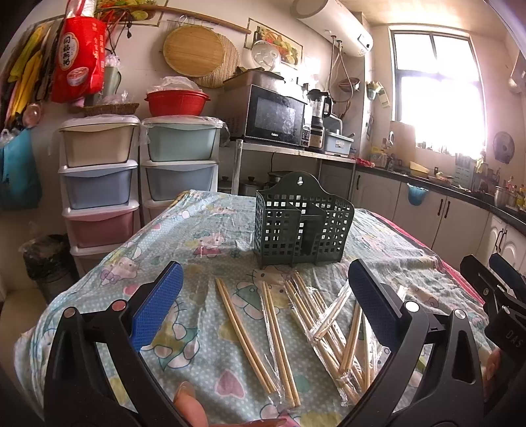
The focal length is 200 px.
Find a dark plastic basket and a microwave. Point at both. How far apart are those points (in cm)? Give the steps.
Dark plastic basket: at (304, 223), depth ≈ 34.5 cm
Microwave: at (252, 111), depth ≈ 84.9 cm
Offset across the image ≈ 48.3 cm
Depth offset = 84.9 − 34.5 = 50.4 cm
Distance = √(offset across the image² + depth offset²) = √(48.3² + 50.4²) = 69.8 cm
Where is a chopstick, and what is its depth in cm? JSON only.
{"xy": [260, 371], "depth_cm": 15.1}
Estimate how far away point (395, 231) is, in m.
0.582
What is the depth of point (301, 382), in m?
0.141
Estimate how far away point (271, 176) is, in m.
1.178
